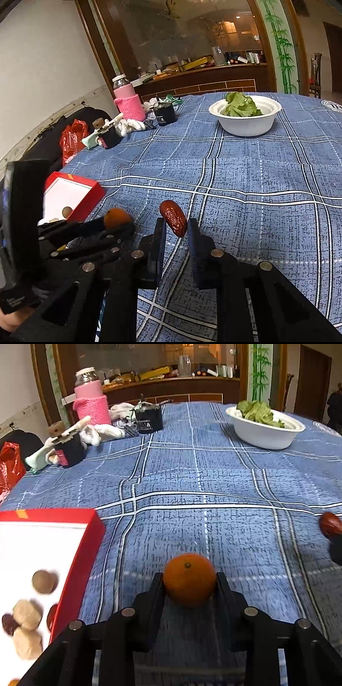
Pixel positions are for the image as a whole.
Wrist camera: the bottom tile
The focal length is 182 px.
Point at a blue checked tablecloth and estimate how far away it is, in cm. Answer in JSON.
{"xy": [227, 478], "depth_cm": 20.8}
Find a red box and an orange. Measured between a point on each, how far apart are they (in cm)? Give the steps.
Red box: at (89, 527), depth ~ 13.9 cm
Orange: at (189, 579), depth ~ 10.2 cm
Gap across the image ~ 9.1 cm
Depth gap = 13.9 - 10.2 = 3.7 cm
Distance = sqrt(gap across the image**2 + depth gap**2) = sqrt(9.1**2 + 3.7**2) = 9.8 cm
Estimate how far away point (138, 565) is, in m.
0.139
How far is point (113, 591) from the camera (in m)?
0.124
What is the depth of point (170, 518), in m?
0.170
